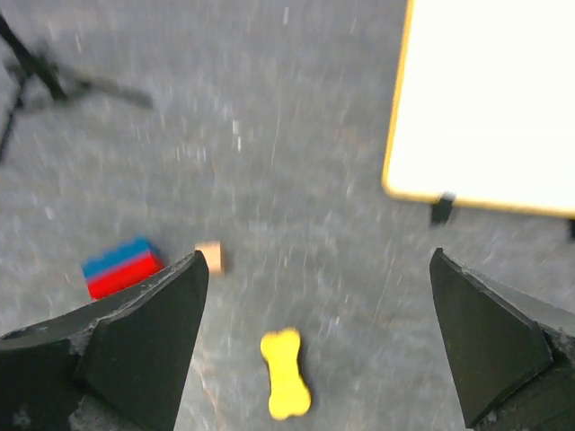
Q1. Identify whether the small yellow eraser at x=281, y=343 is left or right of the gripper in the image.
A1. Left

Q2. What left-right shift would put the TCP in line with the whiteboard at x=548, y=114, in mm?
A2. 223 millimeters to the right

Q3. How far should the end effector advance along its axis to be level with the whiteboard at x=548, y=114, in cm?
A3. 24 centimeters

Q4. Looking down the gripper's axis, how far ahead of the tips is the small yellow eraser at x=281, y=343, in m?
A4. 0.05 meters

